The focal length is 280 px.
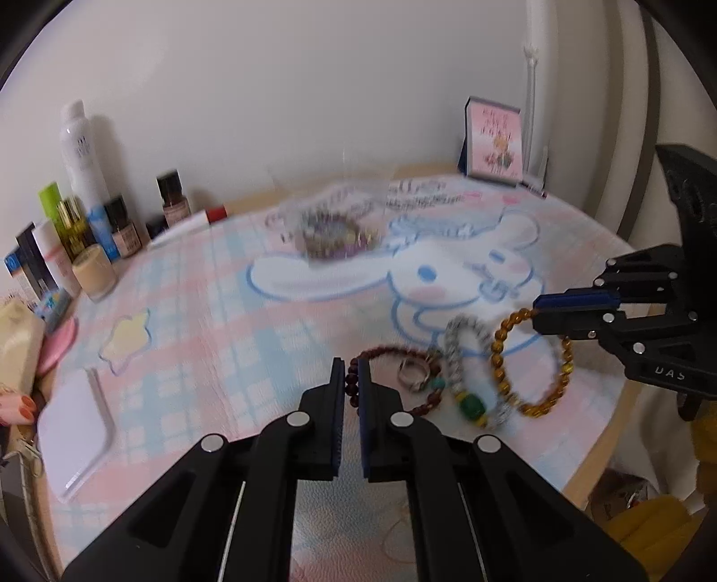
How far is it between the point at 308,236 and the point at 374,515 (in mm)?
207

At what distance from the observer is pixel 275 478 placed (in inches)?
2.14

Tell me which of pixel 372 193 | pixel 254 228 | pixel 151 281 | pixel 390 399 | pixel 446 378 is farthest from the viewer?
pixel 372 193

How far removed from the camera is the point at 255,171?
373 millimetres

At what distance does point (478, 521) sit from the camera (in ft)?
0.160

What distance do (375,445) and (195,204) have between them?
0.422 m

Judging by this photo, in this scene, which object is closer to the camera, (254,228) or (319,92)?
(254,228)

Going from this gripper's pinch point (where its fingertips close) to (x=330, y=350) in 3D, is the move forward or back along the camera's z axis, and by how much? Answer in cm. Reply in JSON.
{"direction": "forward", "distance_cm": 3.9}

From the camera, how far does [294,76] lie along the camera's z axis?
0.997 ft

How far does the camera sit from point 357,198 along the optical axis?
1.046 feet

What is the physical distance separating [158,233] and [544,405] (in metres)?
0.440

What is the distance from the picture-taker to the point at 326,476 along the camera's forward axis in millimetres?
66

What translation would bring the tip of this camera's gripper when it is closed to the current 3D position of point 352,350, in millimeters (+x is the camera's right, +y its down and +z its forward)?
(-2, -4, 39)

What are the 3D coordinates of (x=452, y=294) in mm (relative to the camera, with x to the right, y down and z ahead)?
(76, -5, 205)

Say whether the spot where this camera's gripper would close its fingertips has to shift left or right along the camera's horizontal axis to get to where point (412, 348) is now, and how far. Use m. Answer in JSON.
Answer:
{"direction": "right", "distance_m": 0.037}

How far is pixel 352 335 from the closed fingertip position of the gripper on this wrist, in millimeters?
49

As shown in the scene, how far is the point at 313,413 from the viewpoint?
0.085 m

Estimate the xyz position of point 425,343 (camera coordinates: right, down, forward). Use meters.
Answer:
(0.045, 0.027, 0.173)

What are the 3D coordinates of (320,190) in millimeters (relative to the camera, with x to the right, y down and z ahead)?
(-49, -160, 373)

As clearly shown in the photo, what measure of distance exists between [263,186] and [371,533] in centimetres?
44.5

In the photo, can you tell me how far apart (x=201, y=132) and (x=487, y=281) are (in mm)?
406

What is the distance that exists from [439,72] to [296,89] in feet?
0.986

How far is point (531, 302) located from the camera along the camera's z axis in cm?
19.8

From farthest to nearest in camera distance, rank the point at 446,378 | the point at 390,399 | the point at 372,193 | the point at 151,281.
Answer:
1. the point at 372,193
2. the point at 151,281
3. the point at 446,378
4. the point at 390,399

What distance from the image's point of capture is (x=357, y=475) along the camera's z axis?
112 mm

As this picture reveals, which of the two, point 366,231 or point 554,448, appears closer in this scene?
point 554,448

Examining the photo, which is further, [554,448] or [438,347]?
[438,347]
